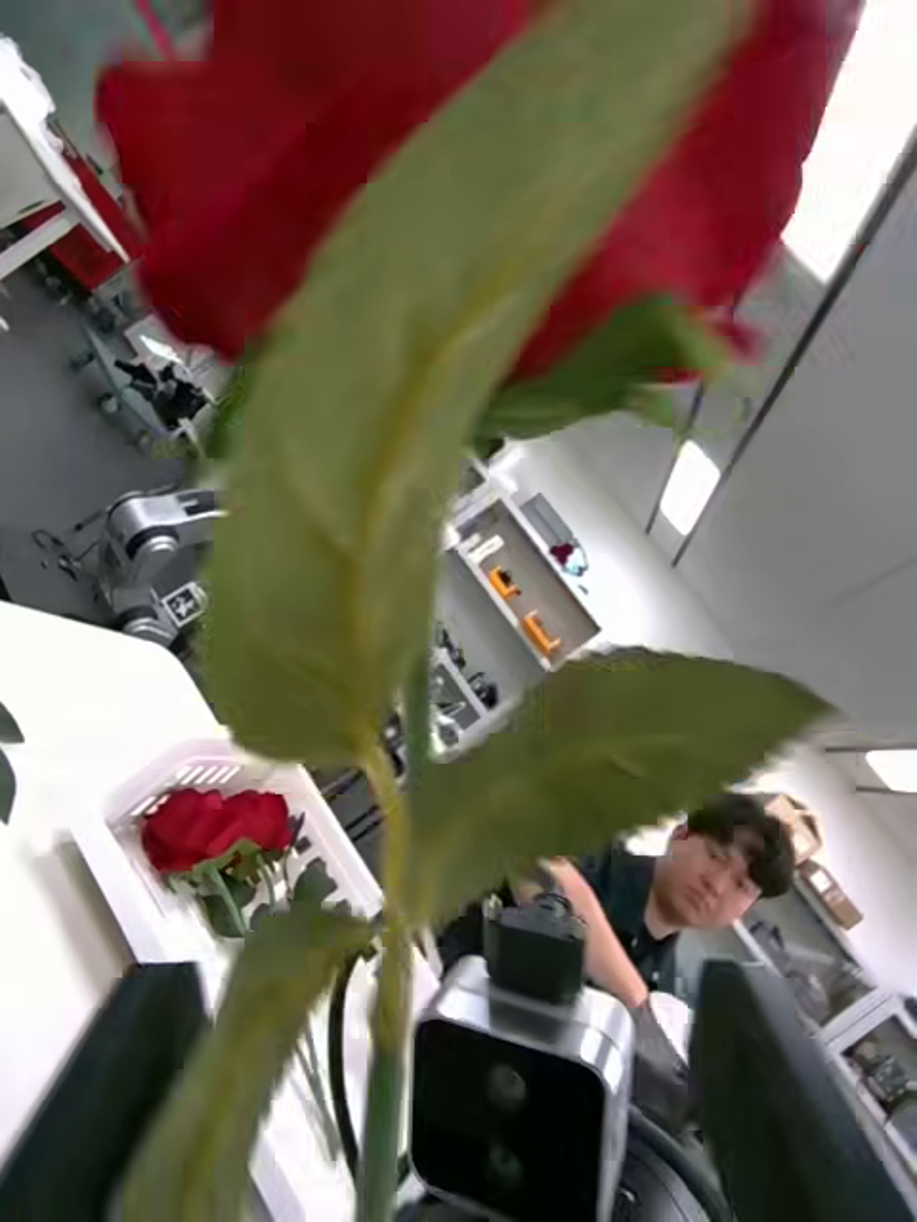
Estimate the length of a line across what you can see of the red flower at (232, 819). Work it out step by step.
Actual size ≈ 13.8 cm
Opposite edges: (141, 839), (287, 808)
Apparent size = √((287 − 141)² + (839 − 808)²) = 149 px
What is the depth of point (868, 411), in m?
3.269
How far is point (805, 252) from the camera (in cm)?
300.2
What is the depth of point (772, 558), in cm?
464.1
